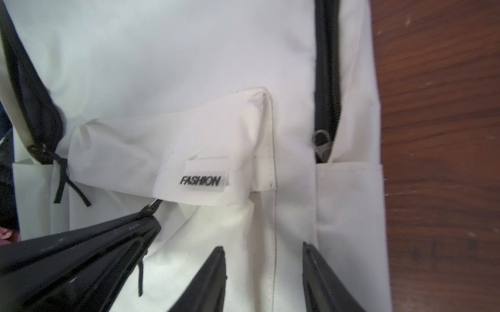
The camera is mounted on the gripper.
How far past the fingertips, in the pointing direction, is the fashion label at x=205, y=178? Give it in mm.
44 millimeters
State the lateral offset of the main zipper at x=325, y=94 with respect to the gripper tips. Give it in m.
0.046 meters right
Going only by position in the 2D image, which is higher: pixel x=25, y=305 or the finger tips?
the finger tips
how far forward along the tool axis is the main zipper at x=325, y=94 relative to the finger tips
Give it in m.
0.051 meters
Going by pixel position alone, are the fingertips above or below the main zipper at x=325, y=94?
below
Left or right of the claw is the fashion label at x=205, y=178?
left
